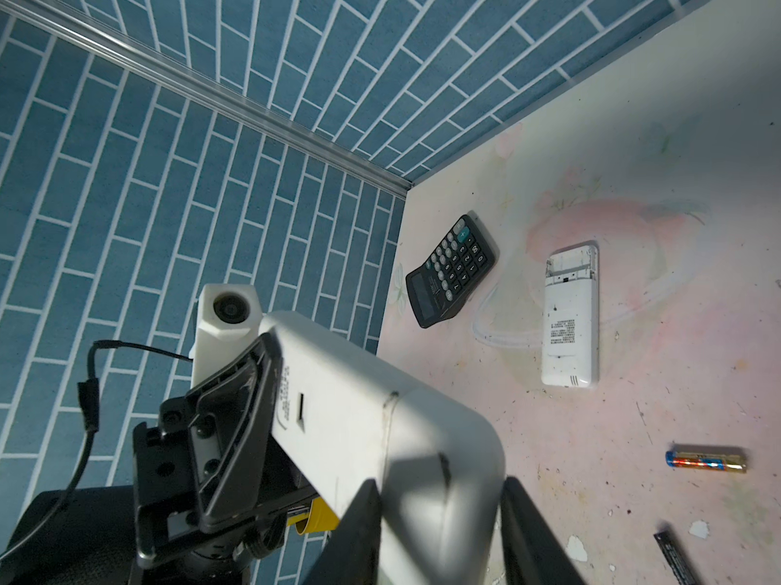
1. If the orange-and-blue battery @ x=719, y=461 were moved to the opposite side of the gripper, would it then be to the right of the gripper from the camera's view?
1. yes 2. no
2
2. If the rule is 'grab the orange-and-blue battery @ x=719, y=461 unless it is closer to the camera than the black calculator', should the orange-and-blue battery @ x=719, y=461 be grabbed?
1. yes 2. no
2
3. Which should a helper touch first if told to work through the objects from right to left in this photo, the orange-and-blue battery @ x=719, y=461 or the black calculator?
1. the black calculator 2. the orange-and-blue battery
2
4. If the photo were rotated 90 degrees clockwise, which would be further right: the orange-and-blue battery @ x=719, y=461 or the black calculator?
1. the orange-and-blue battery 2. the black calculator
2
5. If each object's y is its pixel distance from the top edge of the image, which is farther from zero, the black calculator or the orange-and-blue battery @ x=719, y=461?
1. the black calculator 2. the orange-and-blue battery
2
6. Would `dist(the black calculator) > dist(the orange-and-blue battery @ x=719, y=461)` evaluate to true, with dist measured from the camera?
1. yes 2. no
1
